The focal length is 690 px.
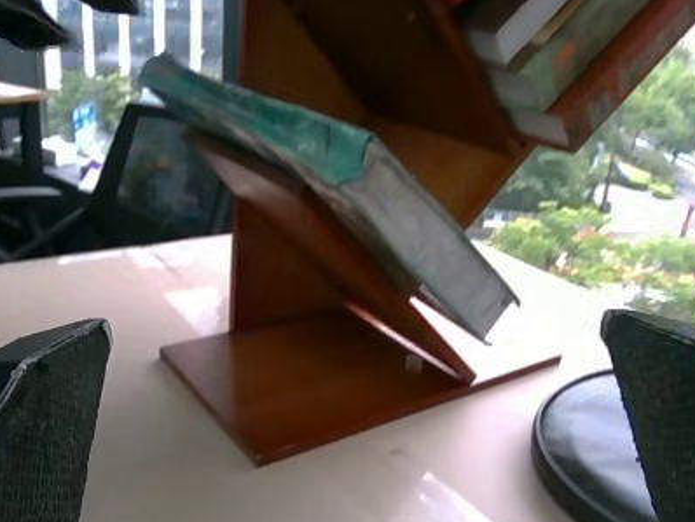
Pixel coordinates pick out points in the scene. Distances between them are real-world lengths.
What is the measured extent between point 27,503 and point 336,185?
0.204m

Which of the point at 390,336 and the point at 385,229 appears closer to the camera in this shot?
the point at 385,229

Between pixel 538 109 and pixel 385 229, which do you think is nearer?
pixel 385 229

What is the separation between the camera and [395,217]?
27.8 cm

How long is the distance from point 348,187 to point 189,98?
0.108 meters

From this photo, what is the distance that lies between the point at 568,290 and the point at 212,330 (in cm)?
33.3

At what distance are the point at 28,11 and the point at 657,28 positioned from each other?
33.4cm

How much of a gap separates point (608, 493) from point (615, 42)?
0.245 meters

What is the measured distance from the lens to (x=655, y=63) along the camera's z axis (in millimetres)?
410

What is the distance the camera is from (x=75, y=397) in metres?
0.086

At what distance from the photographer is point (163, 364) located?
487mm

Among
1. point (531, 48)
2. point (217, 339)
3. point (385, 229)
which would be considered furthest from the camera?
point (217, 339)

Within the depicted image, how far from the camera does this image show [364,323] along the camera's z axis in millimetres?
549

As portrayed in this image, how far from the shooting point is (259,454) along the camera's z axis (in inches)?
15.44

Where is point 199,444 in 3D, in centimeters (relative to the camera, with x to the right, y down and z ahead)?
(-8.9, 11.0, 40.8)

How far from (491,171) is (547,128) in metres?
0.047

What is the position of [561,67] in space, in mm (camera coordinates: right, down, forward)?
(115, -105, 383)

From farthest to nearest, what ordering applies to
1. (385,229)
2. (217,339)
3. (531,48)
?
1. (217,339)
2. (531,48)
3. (385,229)

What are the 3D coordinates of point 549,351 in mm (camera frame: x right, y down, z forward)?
(150, 68, 529)

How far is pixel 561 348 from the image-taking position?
535mm

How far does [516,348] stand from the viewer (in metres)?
0.530

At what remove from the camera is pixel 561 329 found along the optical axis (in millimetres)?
572

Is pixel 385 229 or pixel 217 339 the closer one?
pixel 385 229
